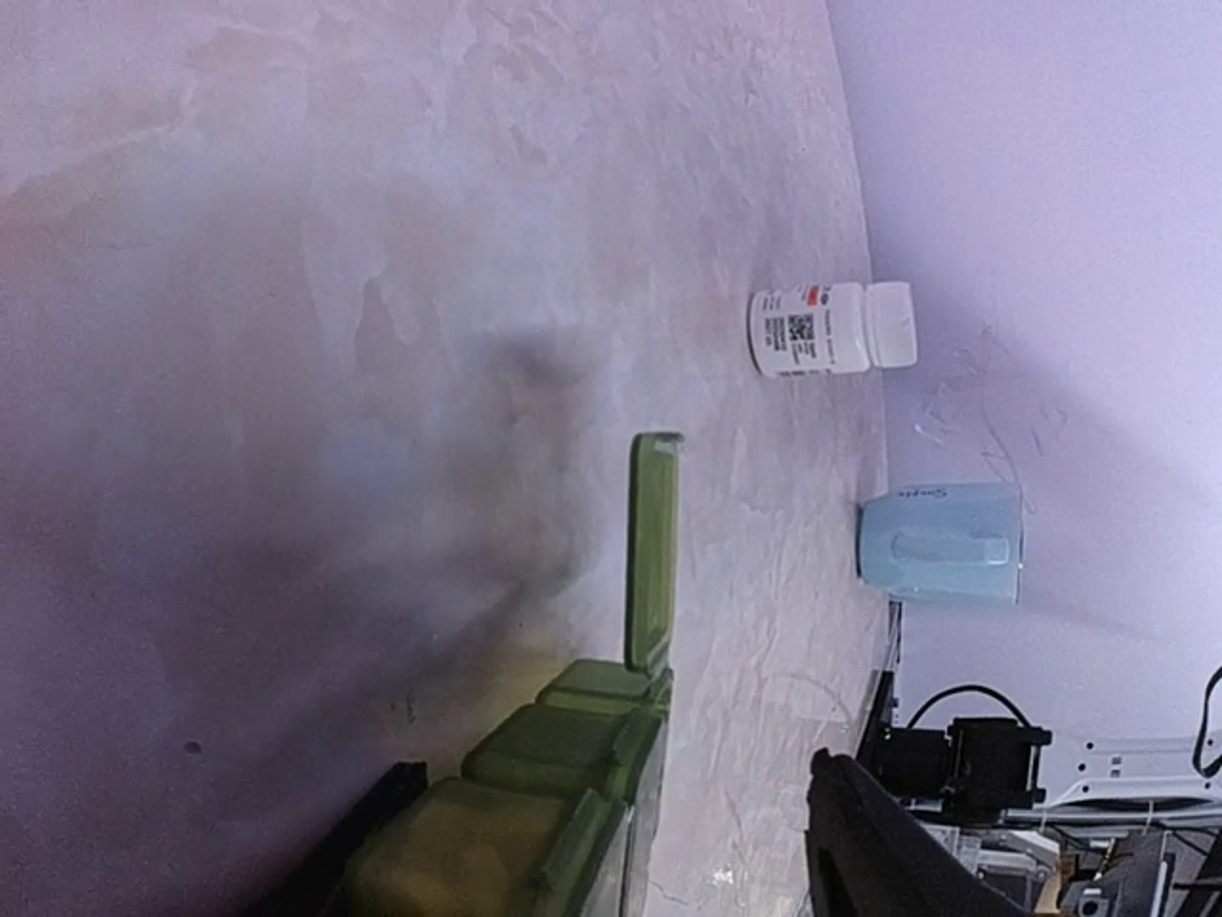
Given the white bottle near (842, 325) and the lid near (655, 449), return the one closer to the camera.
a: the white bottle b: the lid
b: the lid
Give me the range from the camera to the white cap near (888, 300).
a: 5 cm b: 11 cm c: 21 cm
c: 21 cm
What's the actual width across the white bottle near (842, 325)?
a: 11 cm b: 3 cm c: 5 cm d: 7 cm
b: 3 cm
